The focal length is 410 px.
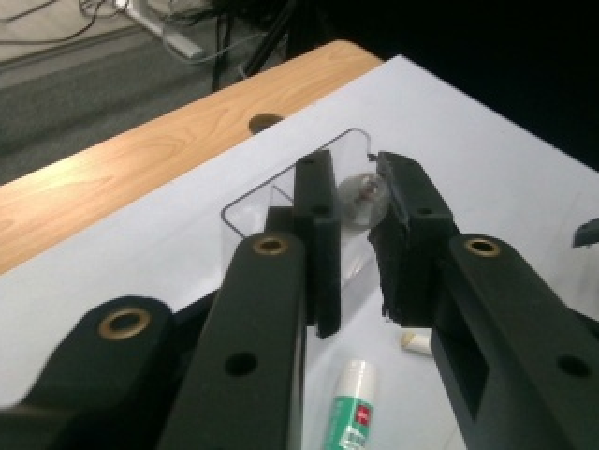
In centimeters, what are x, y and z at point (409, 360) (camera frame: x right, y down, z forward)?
(8.1, 10.0, 29.4)

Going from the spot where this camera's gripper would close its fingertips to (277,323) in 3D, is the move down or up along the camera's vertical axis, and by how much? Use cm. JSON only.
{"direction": "down", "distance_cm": 2.0}

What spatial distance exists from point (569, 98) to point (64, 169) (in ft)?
2.742

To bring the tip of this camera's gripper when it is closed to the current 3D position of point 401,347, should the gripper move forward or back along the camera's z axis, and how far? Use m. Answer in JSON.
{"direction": "forward", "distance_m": 0.193}

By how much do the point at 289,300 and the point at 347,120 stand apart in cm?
42.4

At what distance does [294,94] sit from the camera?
51.5 centimetres

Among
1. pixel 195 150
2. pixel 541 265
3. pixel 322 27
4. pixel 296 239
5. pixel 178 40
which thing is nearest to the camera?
pixel 296 239

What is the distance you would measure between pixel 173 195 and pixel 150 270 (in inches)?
2.99

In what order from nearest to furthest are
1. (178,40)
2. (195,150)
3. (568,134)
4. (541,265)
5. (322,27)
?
(541,265) < (195,150) < (568,134) < (322,27) < (178,40)

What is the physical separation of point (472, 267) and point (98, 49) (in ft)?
5.871

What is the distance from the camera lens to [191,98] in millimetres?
1456

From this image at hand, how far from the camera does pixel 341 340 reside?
29.7 centimetres

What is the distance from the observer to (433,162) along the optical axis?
1.457 ft

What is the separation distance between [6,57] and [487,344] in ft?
5.899

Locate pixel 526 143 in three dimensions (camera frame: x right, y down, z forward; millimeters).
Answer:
(289, -103, 496)

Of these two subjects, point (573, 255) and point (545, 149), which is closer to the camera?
point (573, 255)

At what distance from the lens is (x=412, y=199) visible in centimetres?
9.2

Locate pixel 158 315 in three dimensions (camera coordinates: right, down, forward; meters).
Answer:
(-0.022, 0.014, 0.065)

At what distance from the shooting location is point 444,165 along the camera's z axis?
44.3 centimetres

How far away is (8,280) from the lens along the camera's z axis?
0.290 metres

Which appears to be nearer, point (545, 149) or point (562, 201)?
point (562, 201)

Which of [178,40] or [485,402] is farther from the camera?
[178,40]

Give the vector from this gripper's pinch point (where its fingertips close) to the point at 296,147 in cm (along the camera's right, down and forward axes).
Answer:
(-1.4, -7.6, 31.5)

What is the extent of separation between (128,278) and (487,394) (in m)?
0.287

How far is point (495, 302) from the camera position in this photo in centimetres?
6.3

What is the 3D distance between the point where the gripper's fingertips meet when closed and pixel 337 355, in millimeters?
207

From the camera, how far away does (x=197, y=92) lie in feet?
4.861
